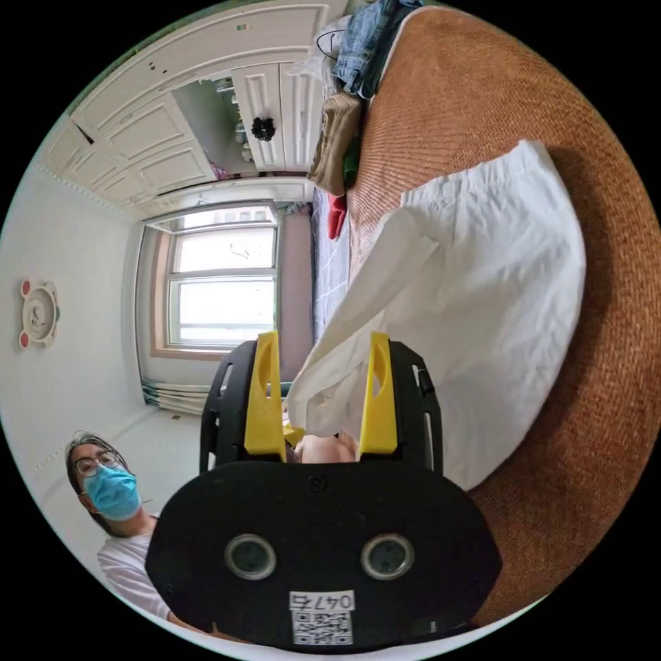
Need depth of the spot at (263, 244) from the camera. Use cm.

209.3 cm.

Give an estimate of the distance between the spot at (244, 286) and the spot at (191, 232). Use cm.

110.2 cm.

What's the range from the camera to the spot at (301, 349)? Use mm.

2022 mm.

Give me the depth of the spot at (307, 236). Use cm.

190.1 cm.

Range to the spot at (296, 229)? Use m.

1.884 m.

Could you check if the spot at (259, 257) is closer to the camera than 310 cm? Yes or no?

Yes.

